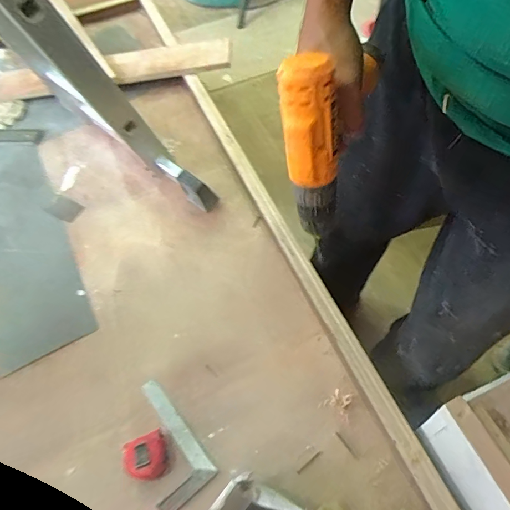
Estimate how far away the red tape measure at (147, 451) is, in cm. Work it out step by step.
Edges: (151, 430), (151, 480)
Physical span ≈ 7.9 cm
Span in pixels = 480 - 430 = 50 px
Focal length ≈ 410 px
Distance from the camera = focal length * physical span / span in pixels = 410 * 7.9 / 50 = 64.8 cm
